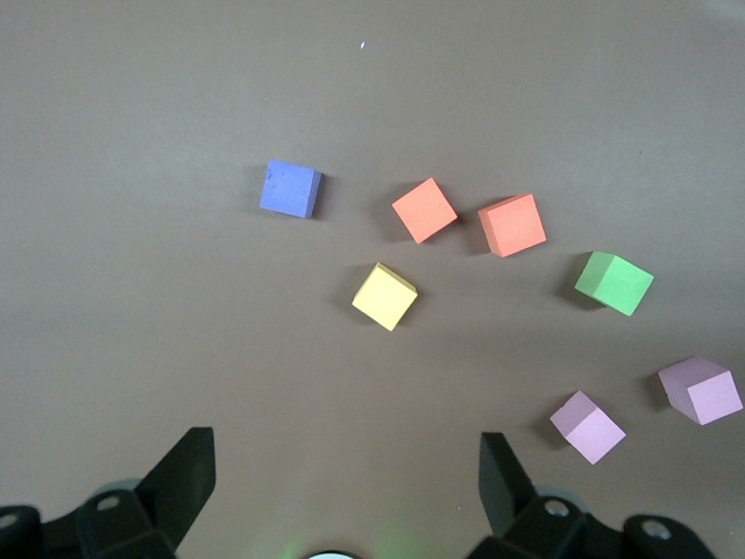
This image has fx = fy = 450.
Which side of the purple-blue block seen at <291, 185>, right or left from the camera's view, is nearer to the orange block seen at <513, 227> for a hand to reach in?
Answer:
right
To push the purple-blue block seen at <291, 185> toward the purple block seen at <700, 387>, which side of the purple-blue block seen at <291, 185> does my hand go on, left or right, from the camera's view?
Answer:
left
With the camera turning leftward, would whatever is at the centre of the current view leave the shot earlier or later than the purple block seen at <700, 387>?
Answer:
later
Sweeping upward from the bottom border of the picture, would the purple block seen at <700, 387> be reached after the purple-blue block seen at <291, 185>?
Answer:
no
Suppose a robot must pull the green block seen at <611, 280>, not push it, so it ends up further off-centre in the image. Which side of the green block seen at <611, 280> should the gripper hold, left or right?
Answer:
right
